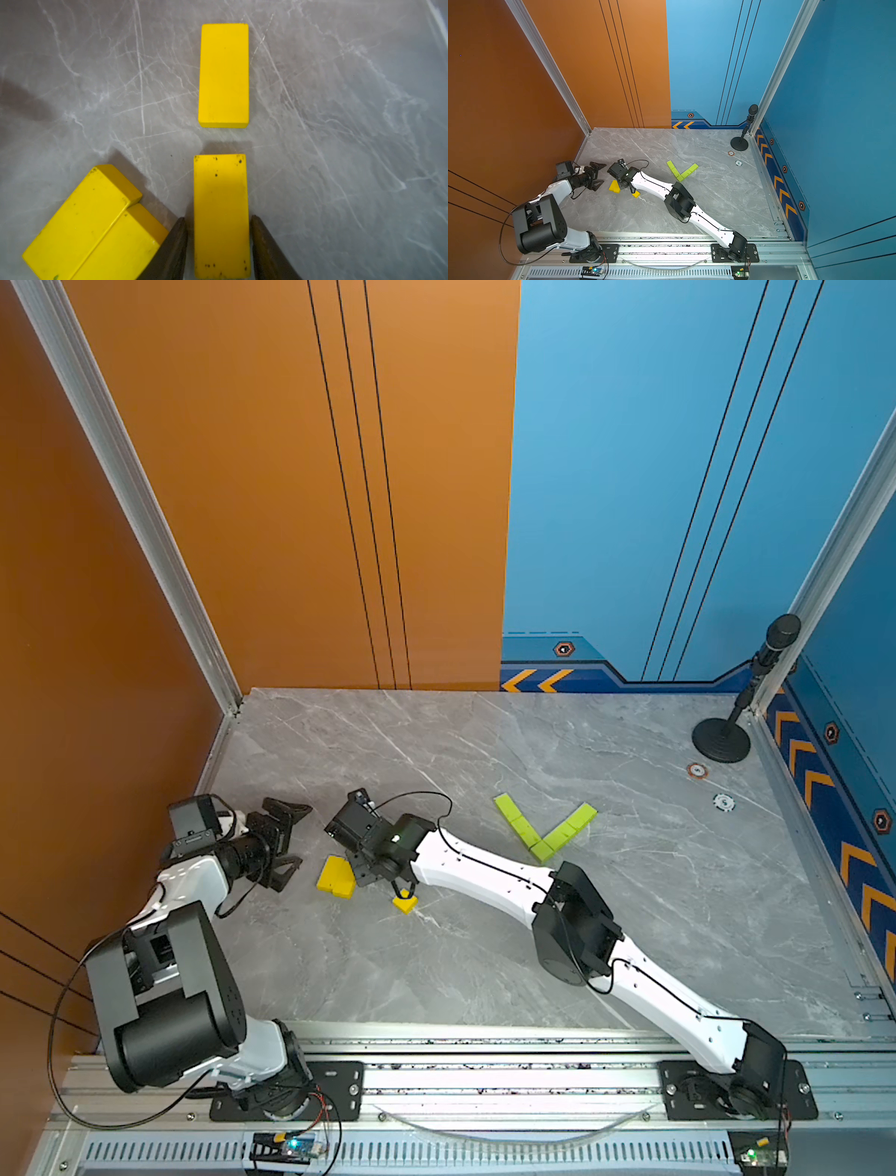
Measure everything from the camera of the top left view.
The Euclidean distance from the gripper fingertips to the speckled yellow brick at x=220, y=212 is 1.1 cm.
